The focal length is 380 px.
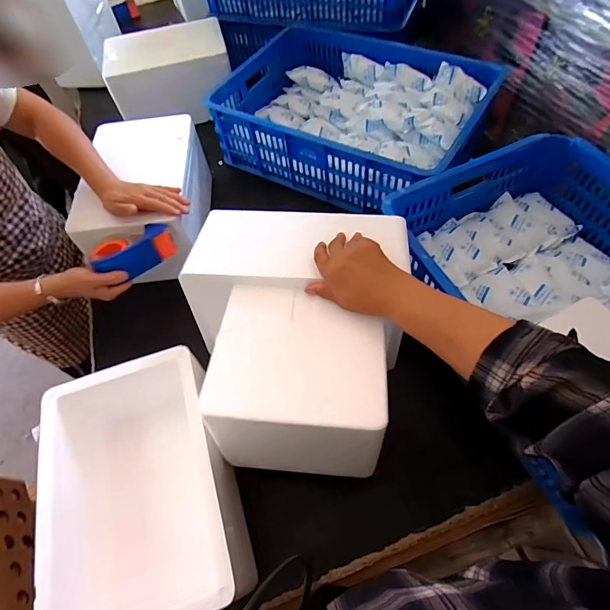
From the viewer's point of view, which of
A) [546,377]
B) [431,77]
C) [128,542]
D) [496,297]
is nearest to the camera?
[546,377]

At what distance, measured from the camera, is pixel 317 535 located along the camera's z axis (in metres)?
0.585

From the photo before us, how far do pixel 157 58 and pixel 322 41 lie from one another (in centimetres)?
45.2

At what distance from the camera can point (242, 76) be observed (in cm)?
99.6

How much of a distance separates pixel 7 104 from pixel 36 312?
498 mm

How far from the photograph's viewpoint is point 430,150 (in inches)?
33.83

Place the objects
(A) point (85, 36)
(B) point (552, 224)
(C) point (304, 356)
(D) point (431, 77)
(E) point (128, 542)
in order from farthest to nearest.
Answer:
(A) point (85, 36)
(D) point (431, 77)
(B) point (552, 224)
(E) point (128, 542)
(C) point (304, 356)

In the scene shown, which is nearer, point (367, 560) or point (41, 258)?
point (367, 560)

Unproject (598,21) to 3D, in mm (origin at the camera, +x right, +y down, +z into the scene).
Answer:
(587, -566, 764)

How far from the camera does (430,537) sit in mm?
573

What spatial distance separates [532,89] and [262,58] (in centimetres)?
69.0

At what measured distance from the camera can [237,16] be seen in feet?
3.691

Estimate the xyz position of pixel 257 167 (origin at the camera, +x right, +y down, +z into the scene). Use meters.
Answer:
(-0.124, -0.359, 1.001)

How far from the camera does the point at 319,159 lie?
85.3 centimetres

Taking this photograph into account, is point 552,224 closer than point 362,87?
Yes

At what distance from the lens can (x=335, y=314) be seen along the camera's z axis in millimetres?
514

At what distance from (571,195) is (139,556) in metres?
1.011

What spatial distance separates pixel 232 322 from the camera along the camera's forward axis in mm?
517

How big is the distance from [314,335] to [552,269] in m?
0.521

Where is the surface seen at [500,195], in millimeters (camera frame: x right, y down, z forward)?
(425, -238, 833)

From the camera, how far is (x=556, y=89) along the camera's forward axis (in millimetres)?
873

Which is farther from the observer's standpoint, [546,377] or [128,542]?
[128,542]

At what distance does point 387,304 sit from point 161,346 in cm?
62.1
